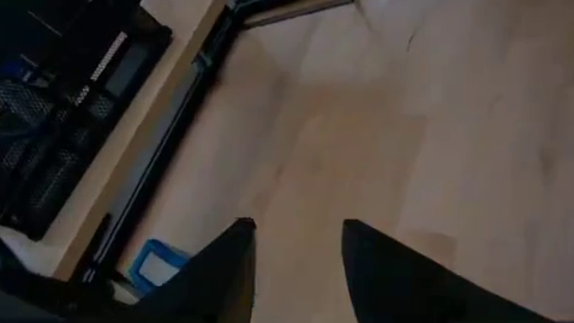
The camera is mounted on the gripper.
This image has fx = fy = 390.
Let me check the distance from the spot at pixel (408,244) to the spot at pixel (556,193). Report lengths in inches. No need to be exact. Digits only.
Answer:
4
Let me check the distance from the spot at pixel (243,131) to the spot at pixel (334,216). Report lengths in inches. No need to be exact. Digits only.
Answer:
7
Let me check the distance from the spot at pixel (328,101) to the spot at pixel (378,155). Report lengths in inches. No need to be exact. Digits only.
Answer:
4
What's the range from the camera to the spot at pixel (408,244), in inches? No need to be exact. Digits only.
Answer:
11
Can you tell how far the spot at pixel (334,216) is from the camera, in inches? No need to be exact. Digits only.
Answer:
13
Which of the spot at pixel (189,298) and the spot at pixel (328,101) is at the greater distance from the camera?
Answer:
spot at pixel (328,101)
Depth to the spot at pixel (556,193), please. Report lengths in inches. No need to be exact. Digits only.
Answer:
10
What is the depth value of the spot at pixel (243,131), in inches? No need to be exact. Digits only.
Answer:
19
